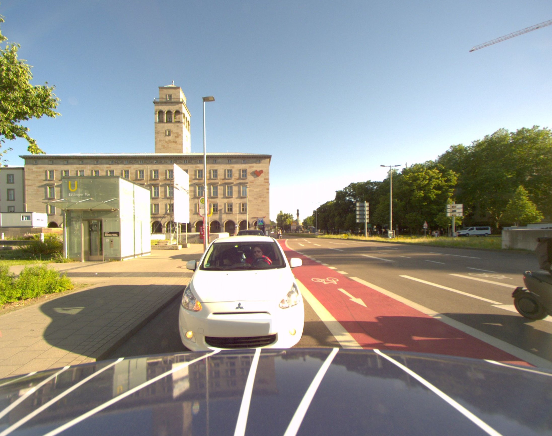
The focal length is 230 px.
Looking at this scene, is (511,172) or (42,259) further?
(511,172)

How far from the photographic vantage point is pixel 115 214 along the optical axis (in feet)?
35.2

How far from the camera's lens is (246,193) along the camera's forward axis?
200 ft

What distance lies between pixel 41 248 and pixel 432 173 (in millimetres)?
65237

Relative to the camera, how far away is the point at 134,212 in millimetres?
12164

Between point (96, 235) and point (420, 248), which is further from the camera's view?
point (420, 248)

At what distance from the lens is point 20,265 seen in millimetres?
9729

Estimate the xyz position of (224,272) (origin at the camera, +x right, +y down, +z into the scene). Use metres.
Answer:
(-1.07, 1.12, 4.57)

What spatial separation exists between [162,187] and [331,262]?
5341 cm

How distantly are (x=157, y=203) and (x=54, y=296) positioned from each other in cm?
5452

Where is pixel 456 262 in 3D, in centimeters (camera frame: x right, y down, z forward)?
(798, 201, 1075)

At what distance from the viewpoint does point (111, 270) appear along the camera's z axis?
8720 millimetres

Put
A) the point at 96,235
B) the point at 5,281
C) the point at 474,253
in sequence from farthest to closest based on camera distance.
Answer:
the point at 474,253 → the point at 96,235 → the point at 5,281

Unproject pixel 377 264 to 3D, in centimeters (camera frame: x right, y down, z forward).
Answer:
(457, 214, 1071)

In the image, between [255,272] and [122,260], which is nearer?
[255,272]

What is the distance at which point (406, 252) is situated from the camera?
14826 millimetres

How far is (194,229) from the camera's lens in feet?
178

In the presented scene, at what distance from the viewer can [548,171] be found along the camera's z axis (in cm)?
5635

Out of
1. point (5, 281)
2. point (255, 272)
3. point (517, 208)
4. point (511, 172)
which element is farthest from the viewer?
point (511, 172)

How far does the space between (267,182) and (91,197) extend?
155 ft

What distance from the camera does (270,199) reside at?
56.8 metres

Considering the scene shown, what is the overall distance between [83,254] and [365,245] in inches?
816

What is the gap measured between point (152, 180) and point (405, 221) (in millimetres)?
69338
